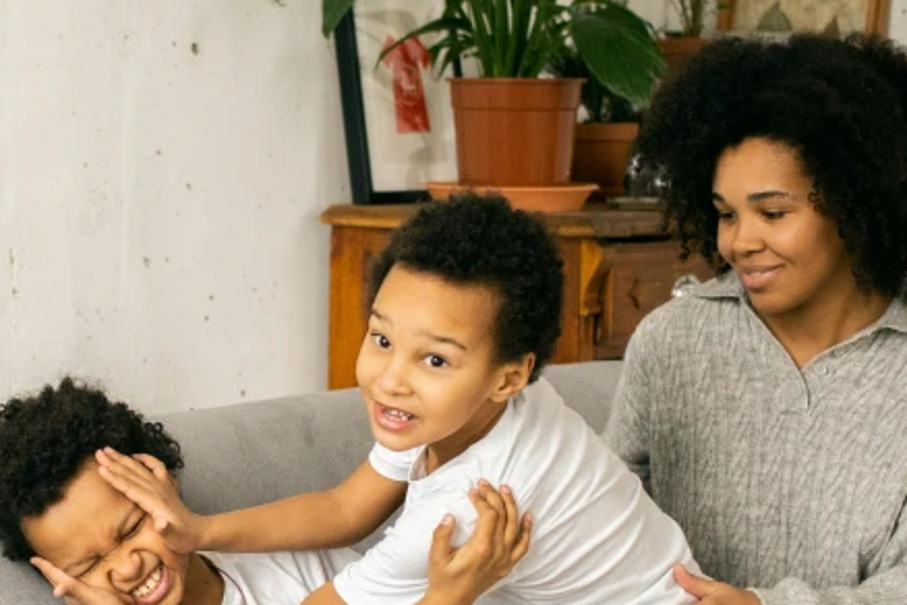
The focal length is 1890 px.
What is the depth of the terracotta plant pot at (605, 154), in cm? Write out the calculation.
Edges: (606, 123), (606, 196)
Actual size ≈ 14.3 cm
Apparent size = 196 − 123 = 73 px
Distance = focal length × actual size / apparent size = 1890 × 14.3 / 73 = 370.2 cm
